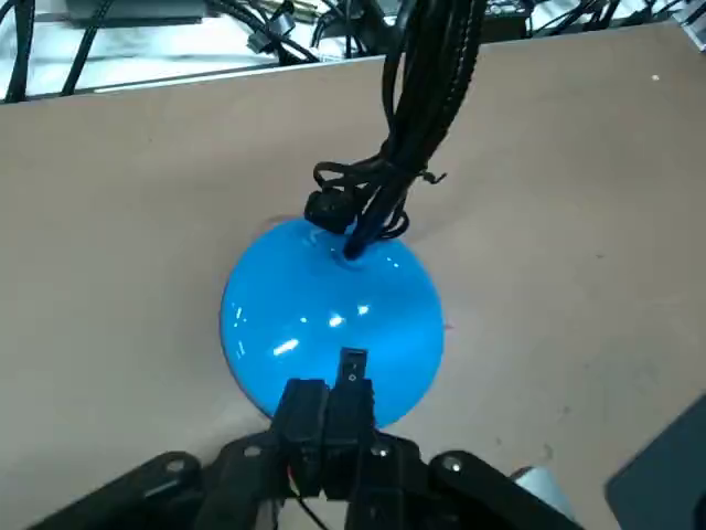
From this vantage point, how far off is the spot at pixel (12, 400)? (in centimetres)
20.3 cm.
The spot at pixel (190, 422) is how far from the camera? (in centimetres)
22.3 cm.
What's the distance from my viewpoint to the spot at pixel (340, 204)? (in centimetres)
22.6 cm.
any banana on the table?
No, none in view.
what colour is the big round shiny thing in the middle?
It's bright blue.
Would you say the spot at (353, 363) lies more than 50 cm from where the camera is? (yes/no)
No.
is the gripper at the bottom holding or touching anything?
Its black tip appears to be at the edge of a shiny, rounded object, but I can't tell for sure if they're in contact.
